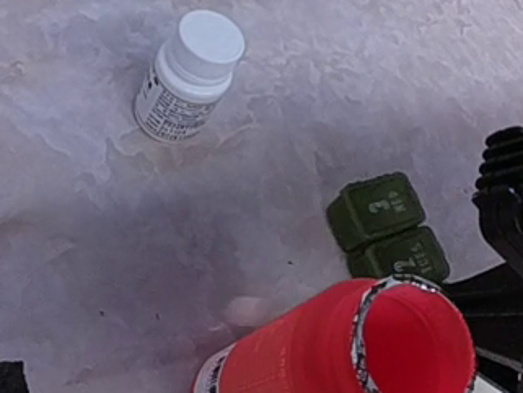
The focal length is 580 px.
the small white bottle located at (193, 69) real width ... 31 mm.
dist the red bottle located at (359, 370) to the small white bottle located at (193, 69) ... 137 mm.
the red bottle located at (359, 370) depth value ... 125 mm.
